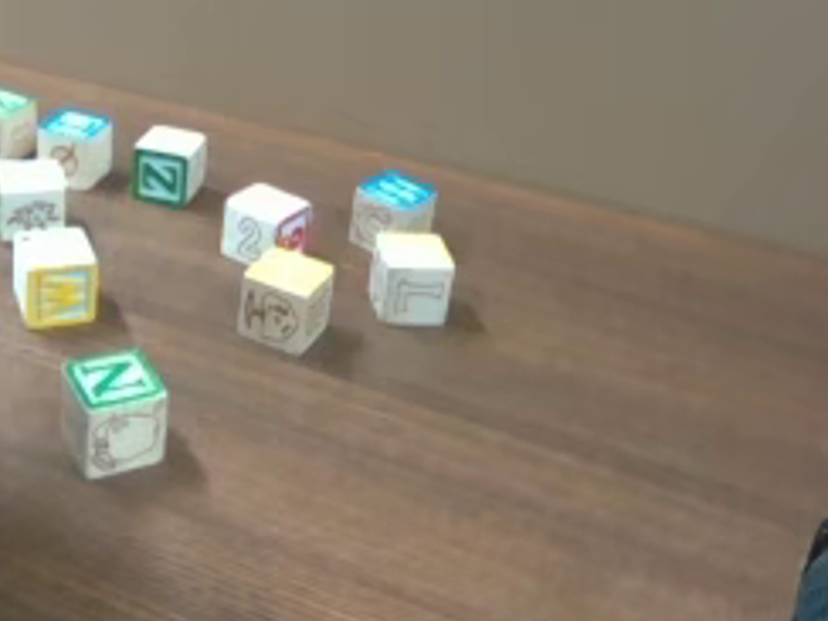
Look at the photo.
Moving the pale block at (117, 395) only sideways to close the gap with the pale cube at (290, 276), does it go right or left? Right.
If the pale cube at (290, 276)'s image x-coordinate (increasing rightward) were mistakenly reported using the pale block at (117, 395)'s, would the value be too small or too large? Too small.
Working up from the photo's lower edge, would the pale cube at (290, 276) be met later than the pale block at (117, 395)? Yes.
